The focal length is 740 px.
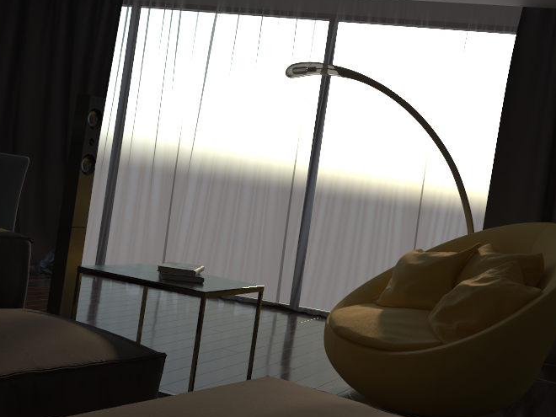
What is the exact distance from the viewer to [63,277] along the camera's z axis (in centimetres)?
335

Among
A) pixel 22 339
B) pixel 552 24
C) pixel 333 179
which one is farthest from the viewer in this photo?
pixel 333 179

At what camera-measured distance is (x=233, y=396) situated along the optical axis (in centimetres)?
196

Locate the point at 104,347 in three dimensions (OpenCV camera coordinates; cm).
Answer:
(-54, 44, 242)

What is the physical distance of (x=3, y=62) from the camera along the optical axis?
6.98 m

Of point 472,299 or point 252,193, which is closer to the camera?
point 472,299

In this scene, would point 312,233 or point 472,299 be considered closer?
point 472,299

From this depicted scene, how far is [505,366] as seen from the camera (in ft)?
9.84

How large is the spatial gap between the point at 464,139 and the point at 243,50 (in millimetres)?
2075

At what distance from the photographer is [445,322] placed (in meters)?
3.30

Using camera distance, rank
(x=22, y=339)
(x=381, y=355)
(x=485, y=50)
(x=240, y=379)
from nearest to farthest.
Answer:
(x=22, y=339) < (x=381, y=355) < (x=240, y=379) < (x=485, y=50)

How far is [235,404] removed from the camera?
1.85 meters

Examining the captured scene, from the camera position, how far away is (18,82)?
7.10 meters

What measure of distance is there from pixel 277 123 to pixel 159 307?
5.87 feet

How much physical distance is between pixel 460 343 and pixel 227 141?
382 cm

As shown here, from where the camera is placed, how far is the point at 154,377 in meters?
2.46

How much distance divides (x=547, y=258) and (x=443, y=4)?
288 centimetres

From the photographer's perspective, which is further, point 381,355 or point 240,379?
point 240,379

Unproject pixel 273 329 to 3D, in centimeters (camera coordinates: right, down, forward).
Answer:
(-3, 85, 526)

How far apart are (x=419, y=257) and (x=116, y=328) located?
1.92 meters

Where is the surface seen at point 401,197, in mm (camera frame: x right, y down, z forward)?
(983, -87, 5843)

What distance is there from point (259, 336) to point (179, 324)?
539mm

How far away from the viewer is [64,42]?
684 cm
